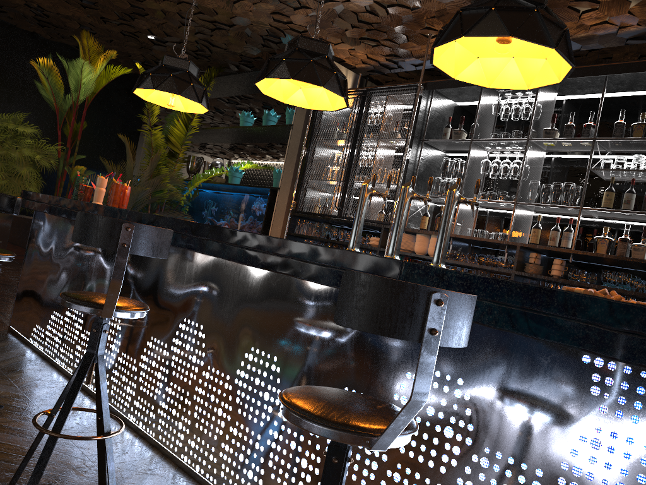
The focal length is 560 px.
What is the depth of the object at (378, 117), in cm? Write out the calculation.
Edges: (380, 107), (376, 125)
Physical span ≈ 21.1 cm
Span in the image = √((380 − 376)² + (125 − 107)²) = 18 px
Depth = focal length × physical span ÷ span in the image = 560 × 21.1 ÷ 18 = 656.4 cm
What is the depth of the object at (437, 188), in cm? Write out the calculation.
Edges: (438, 177), (435, 197)
Physical span ≈ 20.8 cm
Span in the image = √((438 − 435)² + (197 − 177)²) = 20 px
Depth = focal length × physical span ÷ span in the image = 560 × 20.8 ÷ 20 = 582.4 cm
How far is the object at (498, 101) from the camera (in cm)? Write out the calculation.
Edges: (501, 90), (493, 115)
Physical span ≈ 24.3 cm
Span in the image = √((501 − 493)² + (115 − 90)²) = 26 px
Depth = focal length × physical span ÷ span in the image = 560 × 24.3 ÷ 26 = 523.4 cm
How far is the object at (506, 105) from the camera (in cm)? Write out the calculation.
Edges: (510, 92), (504, 121)
Physical span ≈ 27.8 cm
Span in the image = √((510 − 504)² + (121 − 92)²) = 30 px
Depth = focal length × physical span ÷ span in the image = 560 × 27.8 ÷ 30 = 518.9 cm
